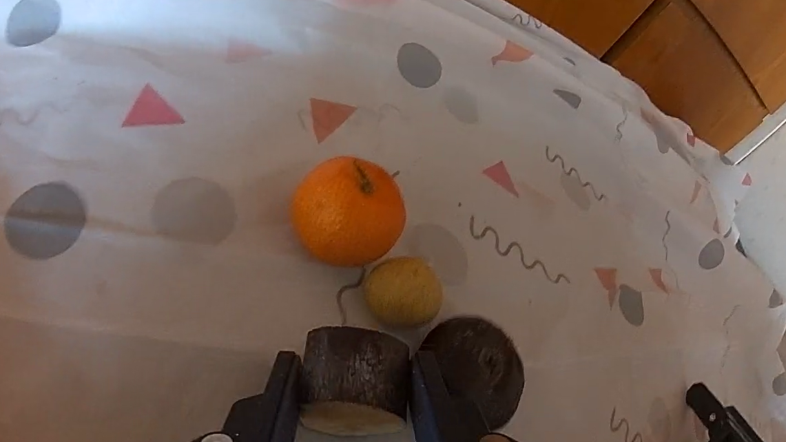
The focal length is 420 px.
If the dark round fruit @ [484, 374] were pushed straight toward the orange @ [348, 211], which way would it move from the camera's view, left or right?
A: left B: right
A
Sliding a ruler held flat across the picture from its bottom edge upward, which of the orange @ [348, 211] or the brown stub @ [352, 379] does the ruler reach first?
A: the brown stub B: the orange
A
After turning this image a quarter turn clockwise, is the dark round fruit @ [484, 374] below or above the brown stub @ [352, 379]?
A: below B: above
A
